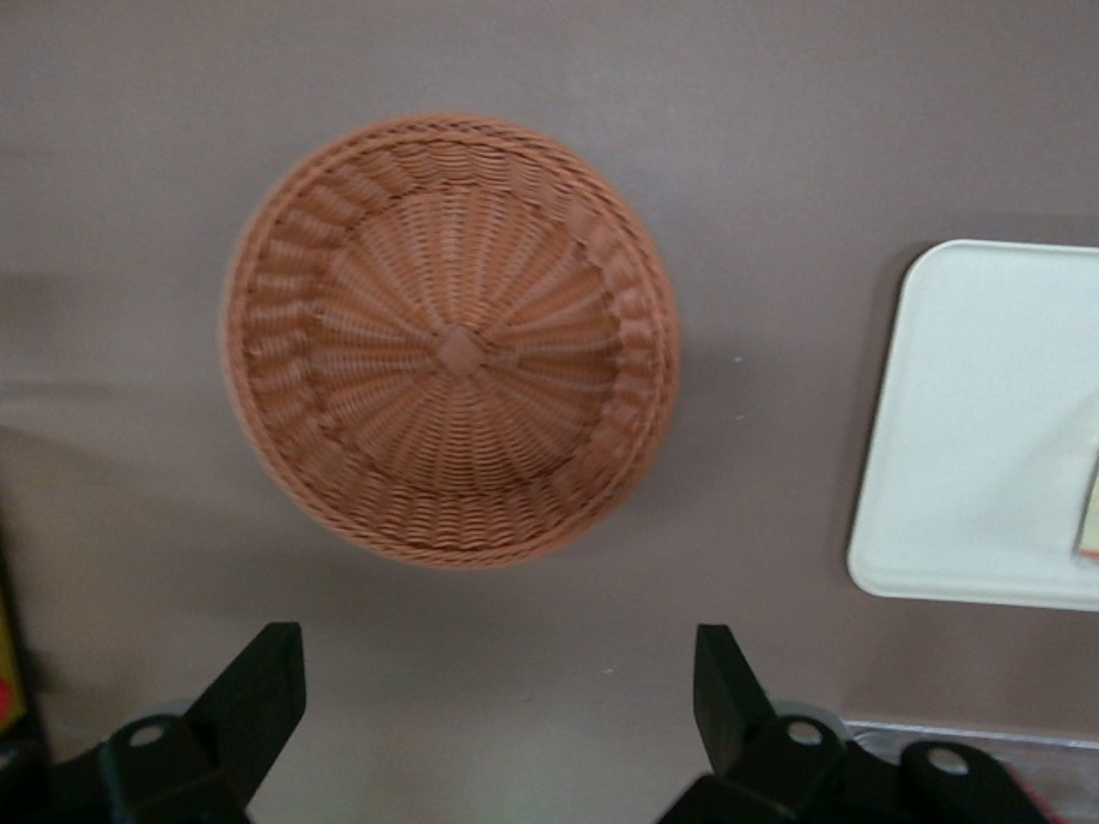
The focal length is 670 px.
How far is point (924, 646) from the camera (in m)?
0.533
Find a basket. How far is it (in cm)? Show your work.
Location: (452, 330)
Opposite edges: (224, 341), (677, 341)
Size in the image = 677 - 224 = 453 px
Physical size ~ 29.0 cm
Depth = focal length * physical size / size in the image = 670 * 29.0 / 453 = 42.9 cm
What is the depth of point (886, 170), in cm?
43.5
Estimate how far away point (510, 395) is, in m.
0.474
